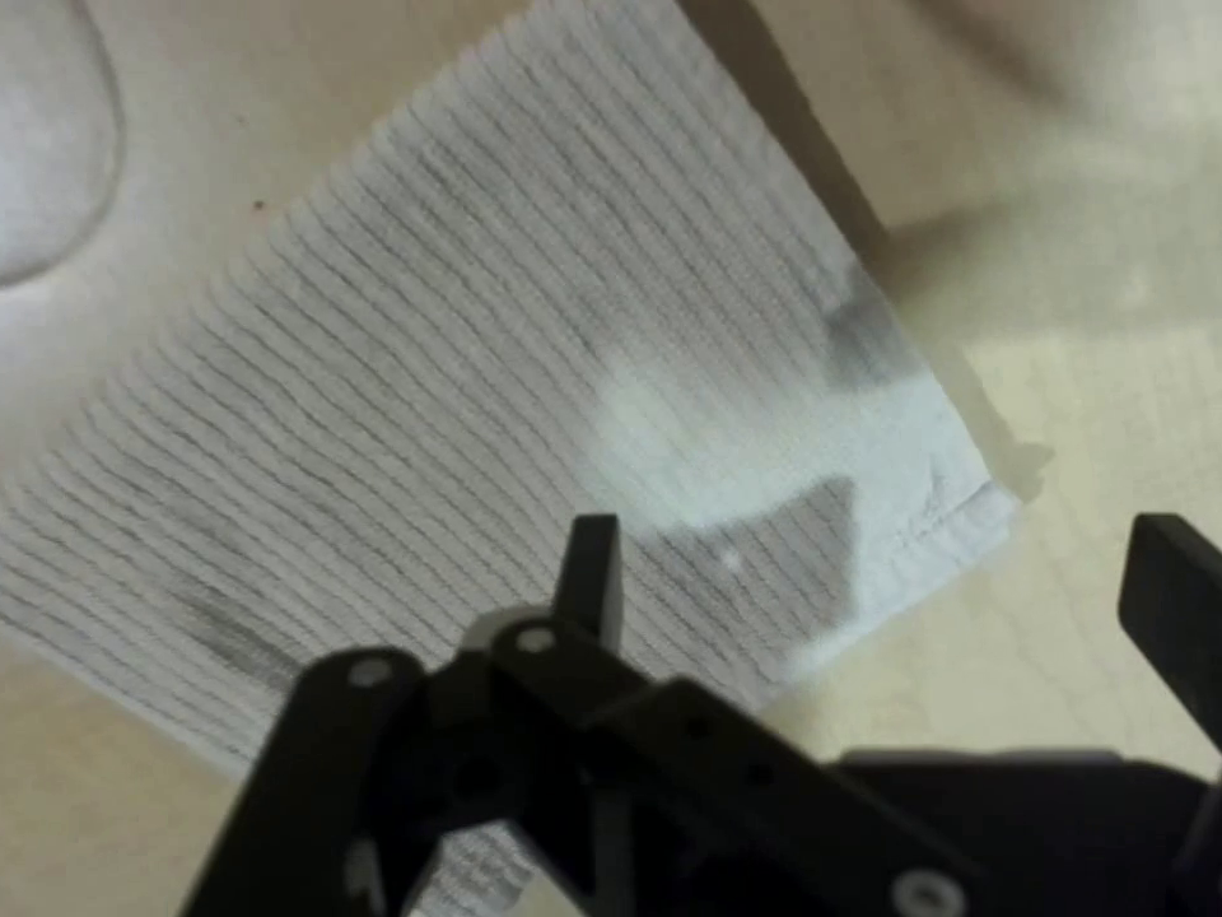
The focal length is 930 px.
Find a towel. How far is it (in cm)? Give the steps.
Position in the image: (553, 322)
Endpoints: (153, 721), (832, 224)
Size in pixels = sqrt((832 - 153)^2 + (721 - 224)^2) = 841 px
Real size: about 22.1 cm
Distance from the camera = focal length * real size / size in pixels = 930 * 22.1 / 841 = 24.4 cm
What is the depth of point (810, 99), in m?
0.217
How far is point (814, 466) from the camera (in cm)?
24.8
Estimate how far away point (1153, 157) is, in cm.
23.3
